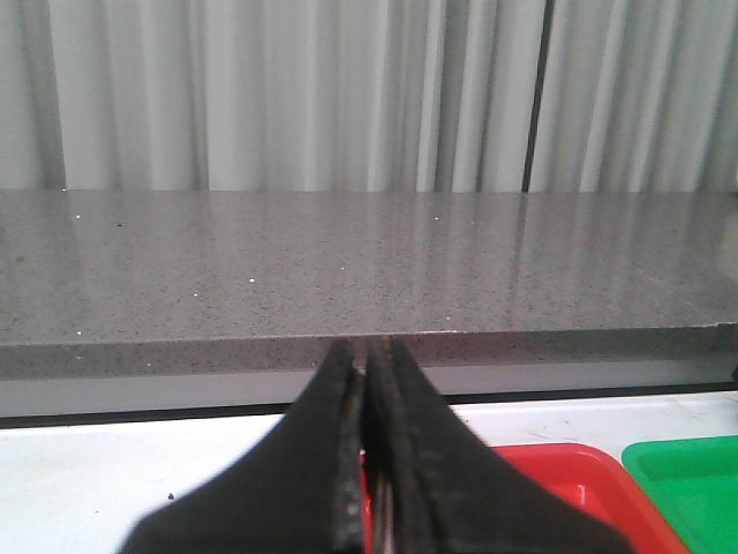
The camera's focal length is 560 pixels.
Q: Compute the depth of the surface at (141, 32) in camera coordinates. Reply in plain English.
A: Maybe 107.0 cm.
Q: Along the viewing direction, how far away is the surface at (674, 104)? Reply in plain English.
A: It's about 128.4 cm away.
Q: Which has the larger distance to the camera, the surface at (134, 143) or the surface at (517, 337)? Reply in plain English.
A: The surface at (134, 143) is more distant.
